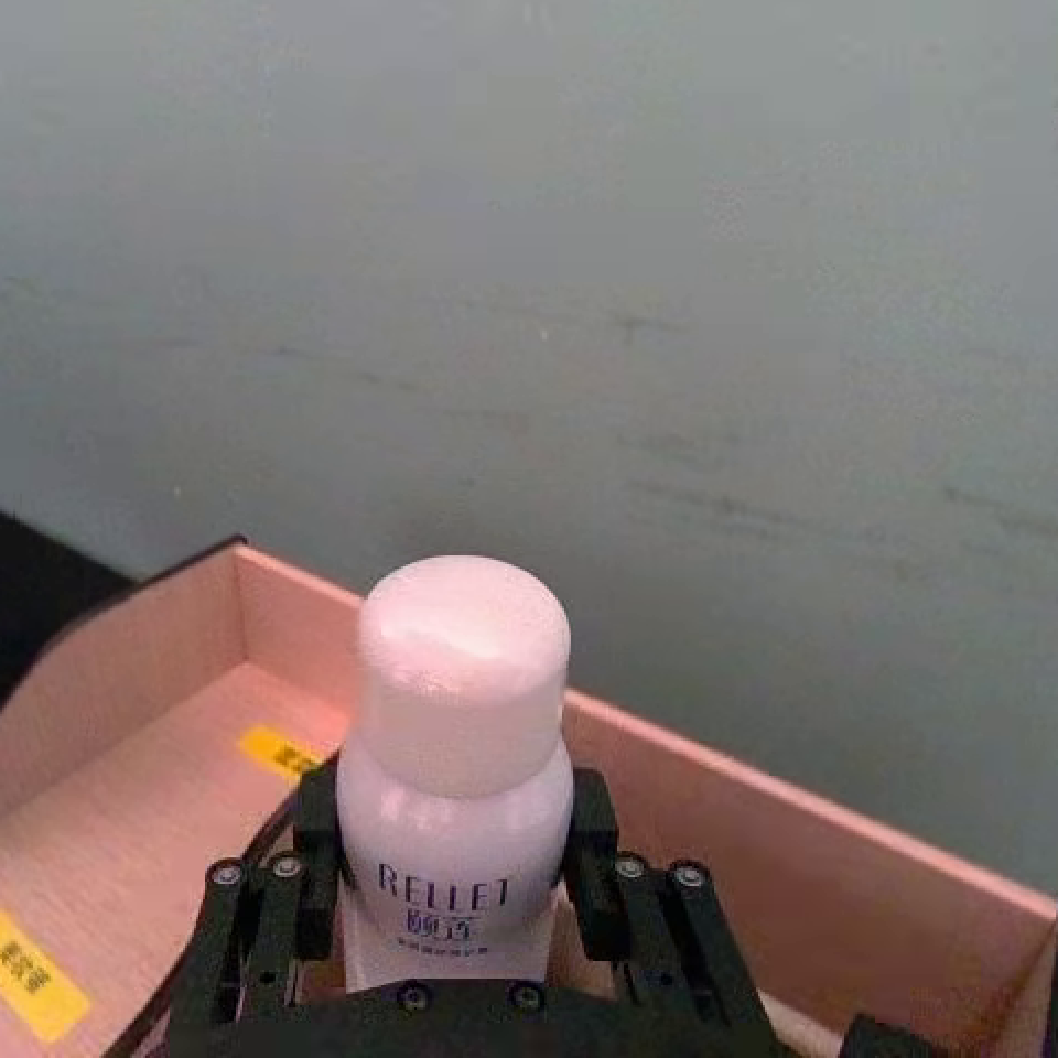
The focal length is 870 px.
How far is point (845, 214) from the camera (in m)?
0.245
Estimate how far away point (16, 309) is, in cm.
54.2
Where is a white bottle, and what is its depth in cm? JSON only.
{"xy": [452, 761], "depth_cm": 13.1}
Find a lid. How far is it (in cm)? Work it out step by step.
Pixel: (463, 633)
Edges: (461, 794), (466, 556)
Span in pixels = sqrt((466 - 461)**2 + (794 - 556)**2) = 238 px
Physical span ~ 3.8 cm
Depth = focal length * physical span / span in pixels = 870 * 3.8 / 238 = 13.9 cm
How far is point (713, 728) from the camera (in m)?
0.345
